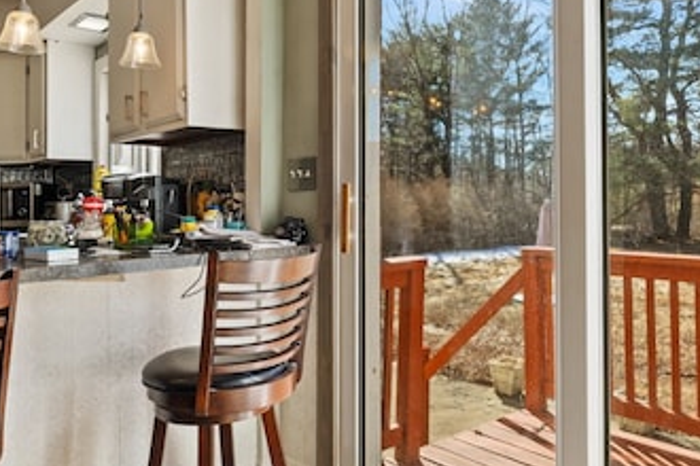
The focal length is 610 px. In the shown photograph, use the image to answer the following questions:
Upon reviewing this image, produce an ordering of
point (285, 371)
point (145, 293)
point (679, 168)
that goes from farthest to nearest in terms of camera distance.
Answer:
point (145, 293) > point (285, 371) > point (679, 168)

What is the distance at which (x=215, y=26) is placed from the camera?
8.46 ft

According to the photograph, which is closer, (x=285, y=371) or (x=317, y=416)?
(x=285, y=371)

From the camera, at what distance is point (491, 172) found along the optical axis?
1.87 m

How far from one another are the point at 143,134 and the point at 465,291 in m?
1.78

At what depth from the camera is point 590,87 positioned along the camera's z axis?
59.7 inches

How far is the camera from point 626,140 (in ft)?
5.10

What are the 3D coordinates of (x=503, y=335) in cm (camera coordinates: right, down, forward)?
(49, 33, 194)

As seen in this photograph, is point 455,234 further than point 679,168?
Yes

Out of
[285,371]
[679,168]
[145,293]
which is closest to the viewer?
[679,168]

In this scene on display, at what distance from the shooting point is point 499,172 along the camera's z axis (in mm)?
1839

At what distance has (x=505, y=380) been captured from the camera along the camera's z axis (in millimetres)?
1940

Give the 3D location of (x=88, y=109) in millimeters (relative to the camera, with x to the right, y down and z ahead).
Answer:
(-1787, -854, 4213)

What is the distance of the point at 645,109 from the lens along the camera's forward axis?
1.54 metres

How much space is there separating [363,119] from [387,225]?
0.40 metres

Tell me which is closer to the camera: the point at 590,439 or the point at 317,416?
the point at 590,439

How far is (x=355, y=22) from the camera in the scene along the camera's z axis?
222cm

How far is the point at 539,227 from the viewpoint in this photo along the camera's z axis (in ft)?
5.66

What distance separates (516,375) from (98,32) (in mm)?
3436

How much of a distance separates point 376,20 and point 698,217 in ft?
4.29

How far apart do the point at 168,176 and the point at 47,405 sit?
5.23ft

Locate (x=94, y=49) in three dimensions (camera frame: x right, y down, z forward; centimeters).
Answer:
(-176, -127, 423)

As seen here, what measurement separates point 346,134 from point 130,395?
1194 mm
